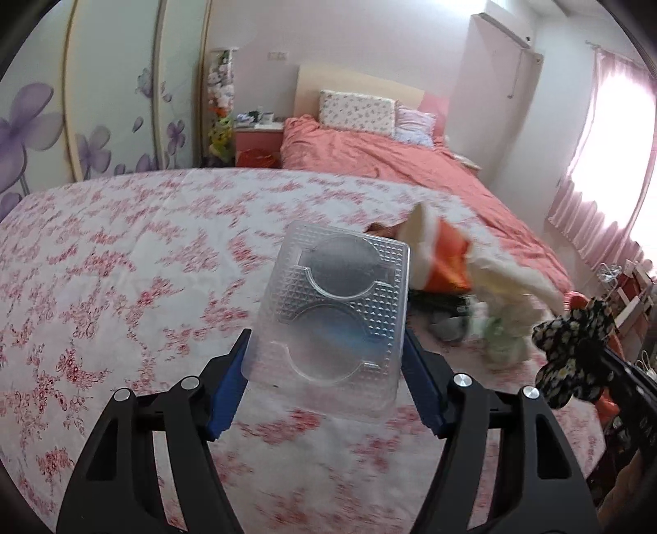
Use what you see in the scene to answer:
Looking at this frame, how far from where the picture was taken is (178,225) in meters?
0.271

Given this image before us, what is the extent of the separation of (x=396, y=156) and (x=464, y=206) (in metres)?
1.302

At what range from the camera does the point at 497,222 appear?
1.112 m

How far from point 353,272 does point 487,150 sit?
3341 millimetres

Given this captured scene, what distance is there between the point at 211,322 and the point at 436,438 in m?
0.197

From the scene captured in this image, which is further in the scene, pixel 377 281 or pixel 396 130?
pixel 396 130

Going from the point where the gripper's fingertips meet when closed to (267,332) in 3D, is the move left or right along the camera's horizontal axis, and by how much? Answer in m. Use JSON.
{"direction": "left", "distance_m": 0.024}

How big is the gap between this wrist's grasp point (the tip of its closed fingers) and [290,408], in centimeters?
6.7

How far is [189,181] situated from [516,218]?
5.537 ft

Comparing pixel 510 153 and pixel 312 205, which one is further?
pixel 510 153

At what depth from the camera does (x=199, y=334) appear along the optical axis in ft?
0.579

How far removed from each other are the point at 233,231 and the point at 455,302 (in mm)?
248

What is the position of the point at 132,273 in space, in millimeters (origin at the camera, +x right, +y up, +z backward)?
(-201, -5, -203)

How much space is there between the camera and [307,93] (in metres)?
1.808

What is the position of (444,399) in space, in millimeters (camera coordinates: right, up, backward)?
(37, -41, -66)

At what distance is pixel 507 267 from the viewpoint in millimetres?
181

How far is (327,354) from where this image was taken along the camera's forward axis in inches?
3.57

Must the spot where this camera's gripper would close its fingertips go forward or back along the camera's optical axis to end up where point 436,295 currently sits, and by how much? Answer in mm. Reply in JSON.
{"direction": "forward", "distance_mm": 90}

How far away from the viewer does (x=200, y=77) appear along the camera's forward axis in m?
1.528

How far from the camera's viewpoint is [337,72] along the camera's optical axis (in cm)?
172.4

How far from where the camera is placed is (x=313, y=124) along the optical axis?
1777mm

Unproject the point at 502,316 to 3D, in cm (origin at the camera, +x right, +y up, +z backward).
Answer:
(15.8, -4.4, -18.7)

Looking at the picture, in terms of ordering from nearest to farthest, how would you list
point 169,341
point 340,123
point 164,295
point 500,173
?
point 169,341, point 164,295, point 340,123, point 500,173

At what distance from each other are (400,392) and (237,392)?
0.133 m

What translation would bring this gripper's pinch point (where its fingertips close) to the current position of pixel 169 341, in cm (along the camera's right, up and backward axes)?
(-12.4, -2.3, -3.4)

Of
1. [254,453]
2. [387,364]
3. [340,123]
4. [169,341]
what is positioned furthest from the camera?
[340,123]

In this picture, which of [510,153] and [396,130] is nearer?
[396,130]
